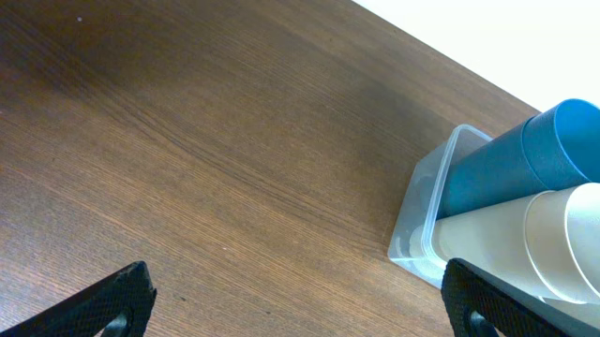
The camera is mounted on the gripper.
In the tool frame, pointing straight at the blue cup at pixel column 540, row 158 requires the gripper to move down.
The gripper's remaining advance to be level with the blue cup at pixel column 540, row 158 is 17.3 centimetres.
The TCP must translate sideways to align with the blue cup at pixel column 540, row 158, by 21.3 centimetres right.
